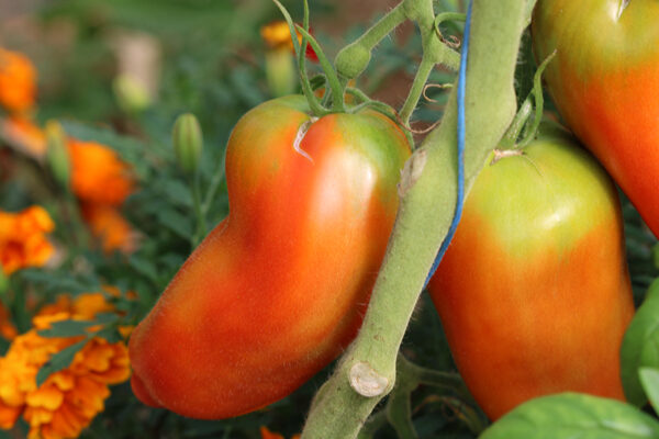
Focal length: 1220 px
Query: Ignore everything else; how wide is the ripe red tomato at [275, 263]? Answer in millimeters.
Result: 51 mm.
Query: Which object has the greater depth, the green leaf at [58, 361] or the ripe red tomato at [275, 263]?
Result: The green leaf.
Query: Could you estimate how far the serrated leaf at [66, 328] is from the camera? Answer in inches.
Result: 18.0 in.
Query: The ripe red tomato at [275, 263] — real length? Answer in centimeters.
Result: 10.7 cm.
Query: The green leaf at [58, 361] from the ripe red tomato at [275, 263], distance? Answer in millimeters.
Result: 130 mm.
